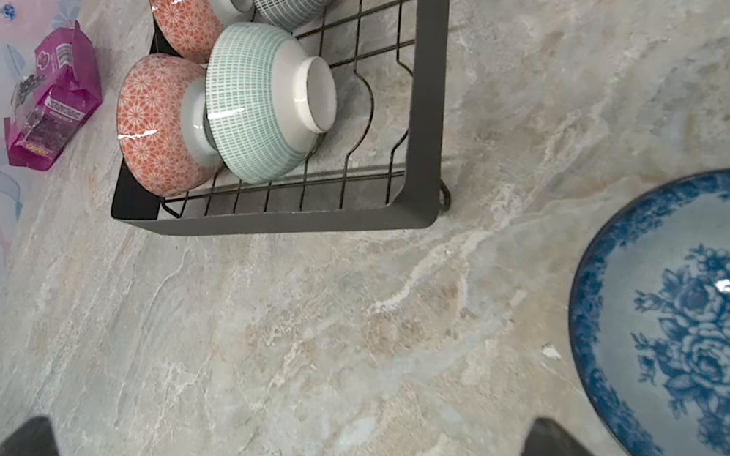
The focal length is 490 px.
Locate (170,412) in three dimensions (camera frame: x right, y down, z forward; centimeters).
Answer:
(-16.9, 14.6, 42.3)

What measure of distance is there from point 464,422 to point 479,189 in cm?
12.8

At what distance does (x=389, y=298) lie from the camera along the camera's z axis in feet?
1.117

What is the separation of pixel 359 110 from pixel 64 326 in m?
0.422

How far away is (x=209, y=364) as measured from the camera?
0.412 m

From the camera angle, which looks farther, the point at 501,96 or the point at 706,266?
the point at 501,96

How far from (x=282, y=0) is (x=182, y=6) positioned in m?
0.100

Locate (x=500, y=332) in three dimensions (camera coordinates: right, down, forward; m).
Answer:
(0.074, 0.053, 0.302)

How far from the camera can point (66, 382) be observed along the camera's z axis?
512 millimetres

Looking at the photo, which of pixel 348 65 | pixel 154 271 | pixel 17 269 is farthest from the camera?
pixel 17 269

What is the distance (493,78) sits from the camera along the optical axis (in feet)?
1.107

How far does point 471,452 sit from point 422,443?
0.029 meters

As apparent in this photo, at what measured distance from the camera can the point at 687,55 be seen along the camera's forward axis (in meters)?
0.284

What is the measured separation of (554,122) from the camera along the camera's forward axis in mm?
311

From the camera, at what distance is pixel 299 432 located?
353 mm

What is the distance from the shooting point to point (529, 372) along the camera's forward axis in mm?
291

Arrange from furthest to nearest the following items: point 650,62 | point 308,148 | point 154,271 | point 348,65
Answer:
point 154,271, point 348,65, point 308,148, point 650,62

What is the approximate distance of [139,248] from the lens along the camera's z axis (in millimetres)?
501

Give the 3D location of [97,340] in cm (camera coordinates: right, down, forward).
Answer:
(-28.5, 11.1, 50.2)

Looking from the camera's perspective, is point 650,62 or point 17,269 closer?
point 650,62

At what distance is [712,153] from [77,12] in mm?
955

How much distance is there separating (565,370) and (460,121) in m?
0.153

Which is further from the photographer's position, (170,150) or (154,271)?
(154,271)
